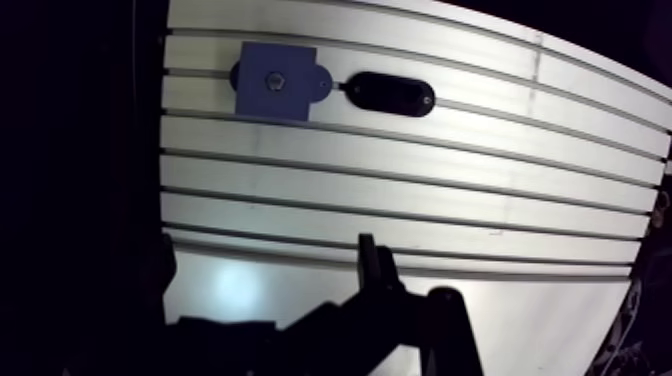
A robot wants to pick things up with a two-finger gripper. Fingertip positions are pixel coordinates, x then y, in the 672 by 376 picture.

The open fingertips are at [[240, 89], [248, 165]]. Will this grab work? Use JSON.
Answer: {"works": false, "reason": "finger_hits_object"}

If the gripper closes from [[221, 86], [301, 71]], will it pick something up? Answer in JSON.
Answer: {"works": false, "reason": "finger_hits_object"}

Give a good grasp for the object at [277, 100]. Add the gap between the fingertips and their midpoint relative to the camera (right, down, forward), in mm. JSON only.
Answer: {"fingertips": [[276, 121], [278, 39]], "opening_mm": 89, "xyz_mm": [-58, -125, 391]}

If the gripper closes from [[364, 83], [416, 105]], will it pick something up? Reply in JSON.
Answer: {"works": false, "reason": "too_narrow"}

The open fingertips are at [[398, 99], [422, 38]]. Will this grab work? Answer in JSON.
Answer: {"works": false, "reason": "finger_hits_object"}

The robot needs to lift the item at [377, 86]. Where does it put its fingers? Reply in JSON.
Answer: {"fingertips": [[387, 122], [393, 66]]}

